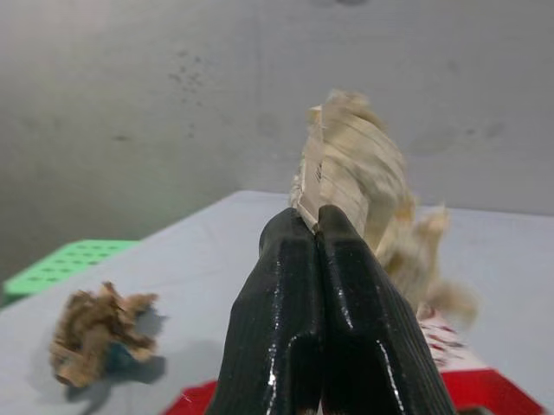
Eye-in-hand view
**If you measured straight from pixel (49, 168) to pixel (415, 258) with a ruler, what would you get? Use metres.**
1.115 metres

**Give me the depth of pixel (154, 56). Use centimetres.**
85.0 centimetres

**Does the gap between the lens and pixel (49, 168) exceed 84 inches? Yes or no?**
no

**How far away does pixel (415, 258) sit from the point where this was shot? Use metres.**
0.149 metres

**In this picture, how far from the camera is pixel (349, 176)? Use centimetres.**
14.3 centimetres

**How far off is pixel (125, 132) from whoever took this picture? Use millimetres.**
903 millimetres

